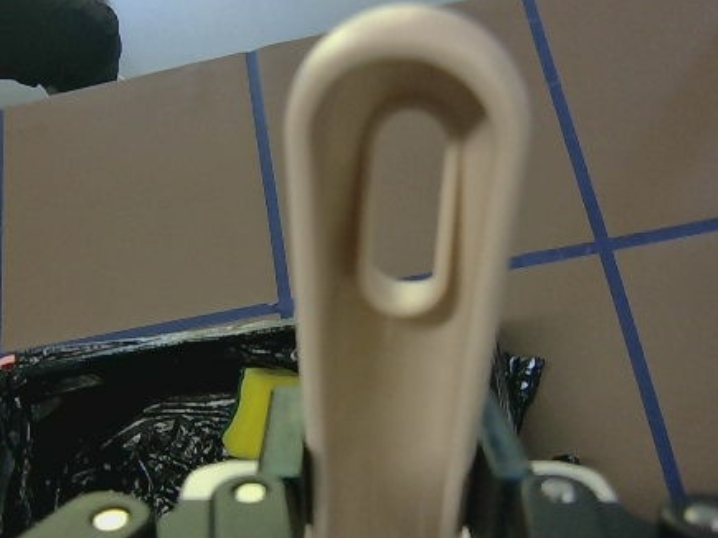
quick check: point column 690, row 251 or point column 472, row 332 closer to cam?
Point column 472, row 332.
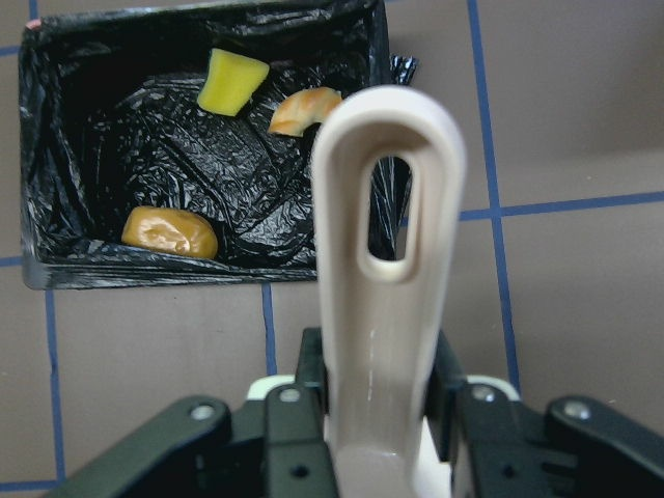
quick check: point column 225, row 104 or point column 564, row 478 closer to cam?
Point column 564, row 478.
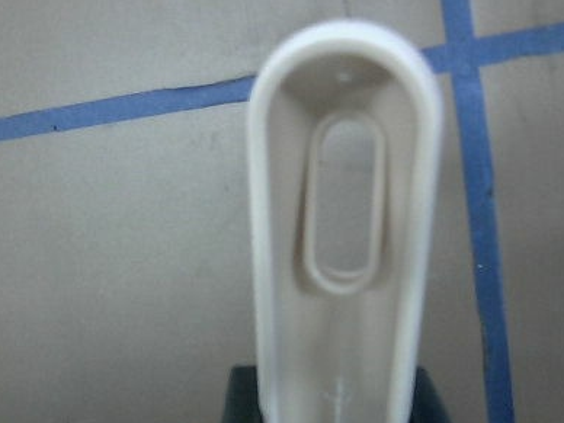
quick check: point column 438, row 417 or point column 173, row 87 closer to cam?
Point column 438, row 417.
